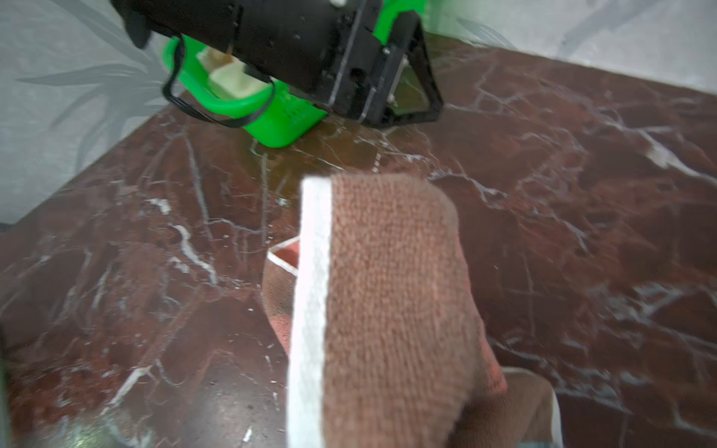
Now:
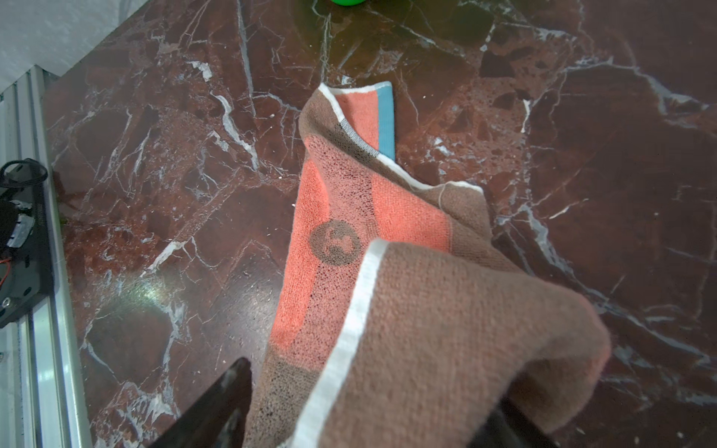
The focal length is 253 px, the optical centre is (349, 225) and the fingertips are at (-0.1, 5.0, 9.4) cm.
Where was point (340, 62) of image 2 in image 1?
[276, 188]
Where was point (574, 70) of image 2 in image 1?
[432, 179]
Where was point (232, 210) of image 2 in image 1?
[196, 325]
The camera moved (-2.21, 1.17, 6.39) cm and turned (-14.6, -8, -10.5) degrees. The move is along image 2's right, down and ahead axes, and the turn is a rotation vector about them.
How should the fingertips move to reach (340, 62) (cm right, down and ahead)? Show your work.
Same point in image 1: (276, 188)
Lens distortion: small, but non-square pixels can throw off triangulation
Depth by eye ≈ 25.0 cm
Right of the camera ≈ -0.9 cm
Down from the camera ≈ -15.1 cm
From the fingertips = (right, down, depth) - fingertips = (-0.9, -15.1, 25.0) - (-0.1, 5.0, 9.4) = (-0.8, -20.1, 15.6) cm
Between the fingers? no
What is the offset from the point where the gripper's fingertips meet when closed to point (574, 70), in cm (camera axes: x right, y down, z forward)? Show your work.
Same point in image 1: (432, 179)
Lens distortion: small
Without the rotation = (432, 179) rotated by (14.6, 8, 10.5) degrees = (496, 125)
Disparity in x = 496 - 574 = -78 px
Pixels from centre = 496 - 349 = 147 px
Depth = (focal length × move right - pixels from centre × move ahead) / disparity = (253 × (-2.21) - 147 × 6.39) / (-78) = (-559.13 - 939.33) / (-78) = -1498.46 / (-78) = 19.2 cm
Right of the camera ≈ 17.2 cm
Down from the camera ≈ -11.1 cm
From the fingertips = (right, down, depth) - fingertips = (17.2, -11.1, 19.2) - (-0.1, 5.0, 9.4) = (17.3, -16.1, 9.8) cm
Between the fingers? no
